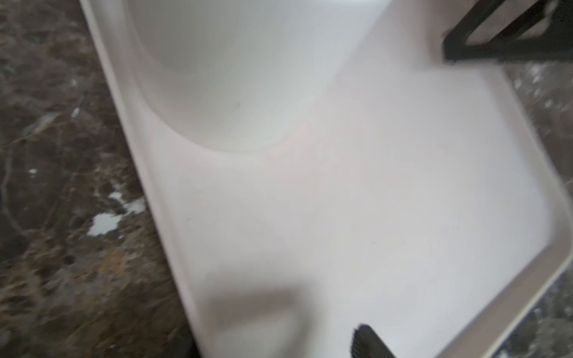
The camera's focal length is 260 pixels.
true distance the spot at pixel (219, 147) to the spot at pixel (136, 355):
0.08 m
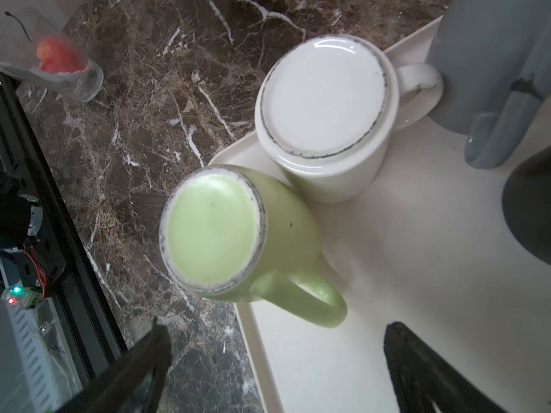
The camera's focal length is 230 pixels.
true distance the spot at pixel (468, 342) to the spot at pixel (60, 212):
0.45 m
